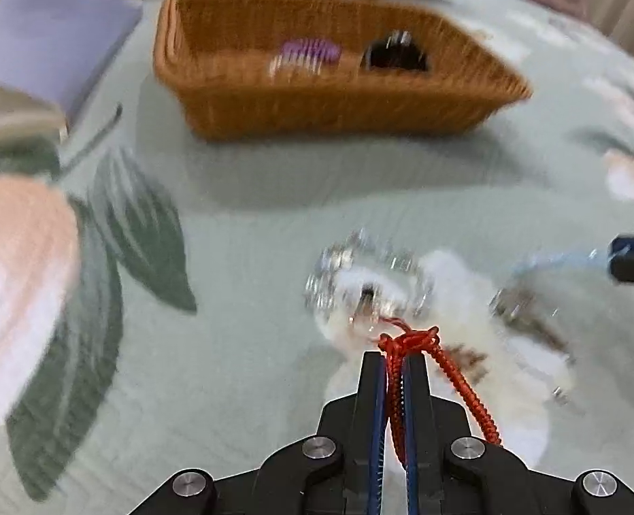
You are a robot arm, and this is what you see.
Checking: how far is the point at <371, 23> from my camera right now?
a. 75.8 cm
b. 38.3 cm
b. 38.3 cm
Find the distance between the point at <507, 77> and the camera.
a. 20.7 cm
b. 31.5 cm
b. 31.5 cm
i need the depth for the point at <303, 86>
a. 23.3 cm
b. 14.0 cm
a. 23.3 cm
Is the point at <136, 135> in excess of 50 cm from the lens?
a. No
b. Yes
a. No
